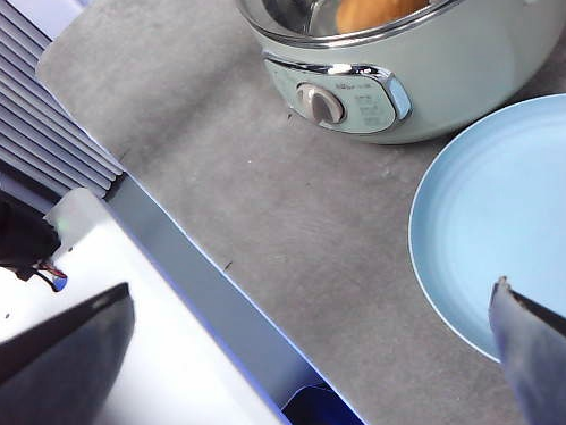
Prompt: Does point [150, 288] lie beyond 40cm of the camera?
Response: Yes

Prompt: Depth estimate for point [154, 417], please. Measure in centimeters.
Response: 42.7cm

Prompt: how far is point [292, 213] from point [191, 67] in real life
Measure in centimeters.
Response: 26.5cm

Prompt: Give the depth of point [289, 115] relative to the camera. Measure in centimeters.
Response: 50.8cm

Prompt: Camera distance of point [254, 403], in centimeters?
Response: 39.0cm

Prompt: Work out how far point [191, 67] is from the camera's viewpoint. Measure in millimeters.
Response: 615mm

